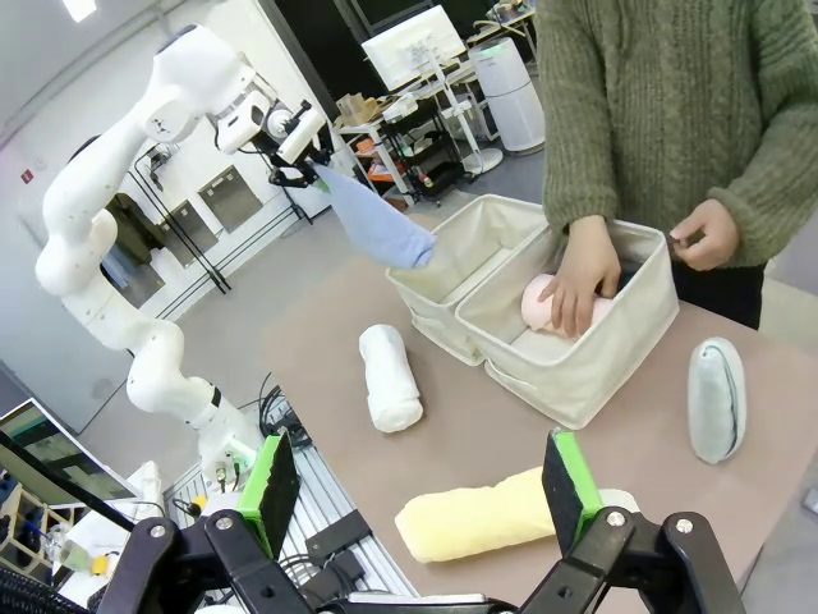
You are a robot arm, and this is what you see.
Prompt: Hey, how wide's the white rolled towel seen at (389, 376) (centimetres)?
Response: About 7.8 centimetres across.

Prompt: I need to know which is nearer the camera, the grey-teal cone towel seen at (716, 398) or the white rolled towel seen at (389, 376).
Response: The grey-teal cone towel sits closer.

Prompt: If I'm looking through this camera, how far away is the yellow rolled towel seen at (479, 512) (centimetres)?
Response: It's 50.9 centimetres away.

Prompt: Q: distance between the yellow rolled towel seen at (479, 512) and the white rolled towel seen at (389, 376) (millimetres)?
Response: The distance is about 308 millimetres.

